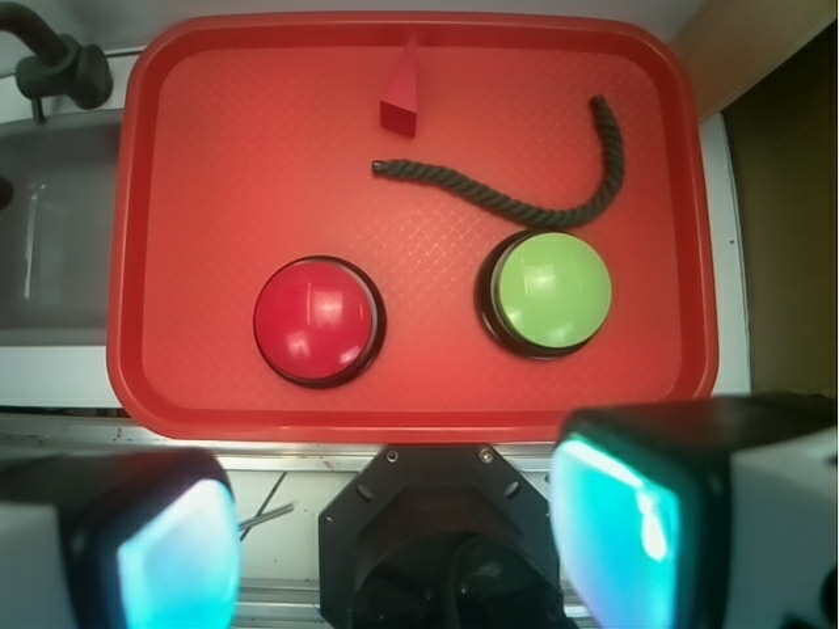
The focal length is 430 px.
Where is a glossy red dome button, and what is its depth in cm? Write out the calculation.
Position in the image: (317, 321)
Edge pixels: (273, 368), (365, 275)
Span in the image = √((365 - 273)² + (368 - 275)²) = 131 px
Actual span ≈ 8.1 cm
Depth = focal length · actual span / span in the image = 430 · 8.1 / 131 = 26.6 cm
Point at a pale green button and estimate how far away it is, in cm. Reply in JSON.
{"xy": [548, 291], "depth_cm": 26.1}
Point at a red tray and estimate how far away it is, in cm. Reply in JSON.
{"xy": [197, 144], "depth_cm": 30.3}
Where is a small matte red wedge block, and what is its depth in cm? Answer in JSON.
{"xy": [401, 97], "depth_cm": 28.1}
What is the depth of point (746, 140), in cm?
30.4
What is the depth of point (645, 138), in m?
0.305
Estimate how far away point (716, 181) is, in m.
0.314
